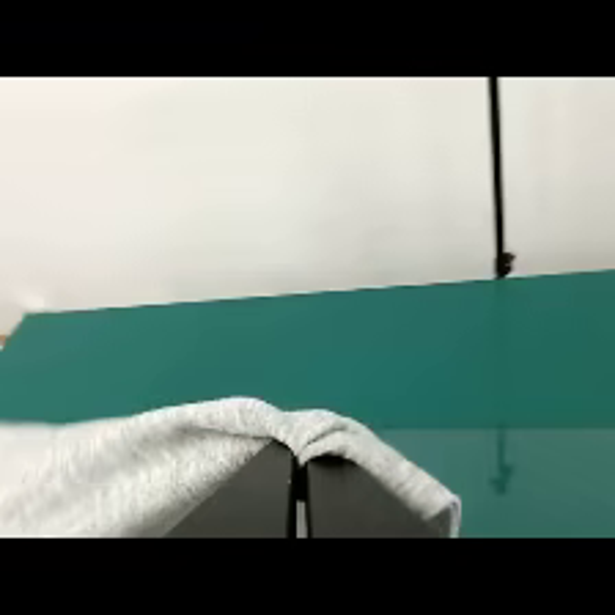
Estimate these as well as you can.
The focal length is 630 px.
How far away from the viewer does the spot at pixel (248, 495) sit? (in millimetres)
It's 123 mm away.
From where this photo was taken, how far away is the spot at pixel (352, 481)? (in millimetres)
Somewhere near 129 mm.
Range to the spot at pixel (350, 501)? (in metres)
Its depth is about 0.120 m.
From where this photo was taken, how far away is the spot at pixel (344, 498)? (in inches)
I'd say 4.8 in.
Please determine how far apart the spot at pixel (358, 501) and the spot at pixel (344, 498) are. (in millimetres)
Just about 3 mm.
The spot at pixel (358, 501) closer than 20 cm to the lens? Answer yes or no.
yes
